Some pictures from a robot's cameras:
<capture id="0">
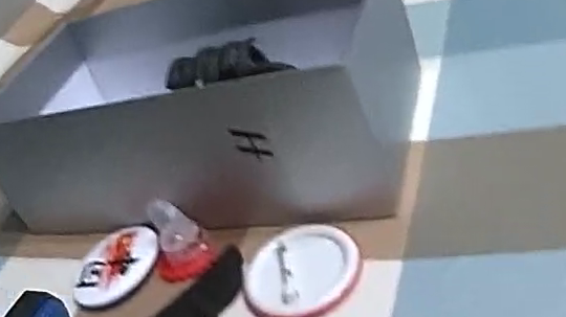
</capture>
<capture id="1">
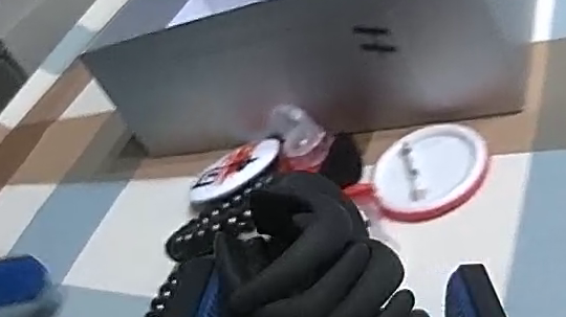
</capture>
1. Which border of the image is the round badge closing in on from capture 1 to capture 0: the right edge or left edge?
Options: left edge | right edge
left edge
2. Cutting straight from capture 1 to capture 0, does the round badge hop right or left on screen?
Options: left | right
left
